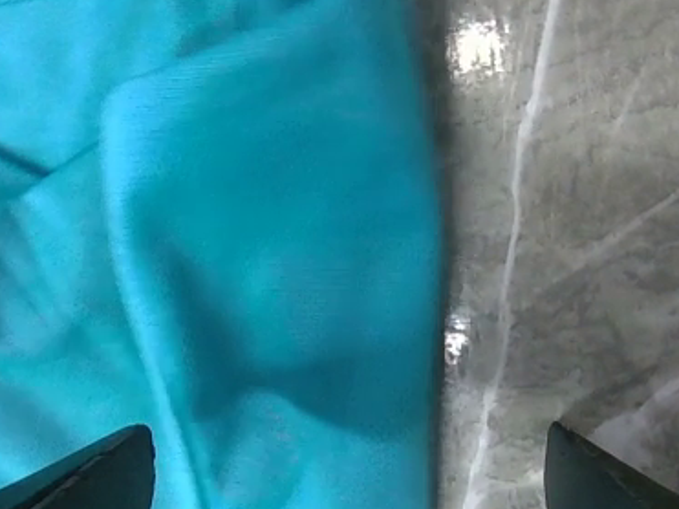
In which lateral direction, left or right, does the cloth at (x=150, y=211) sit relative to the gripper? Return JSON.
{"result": "left"}
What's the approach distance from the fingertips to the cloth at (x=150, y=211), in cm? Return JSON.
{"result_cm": 2.8}
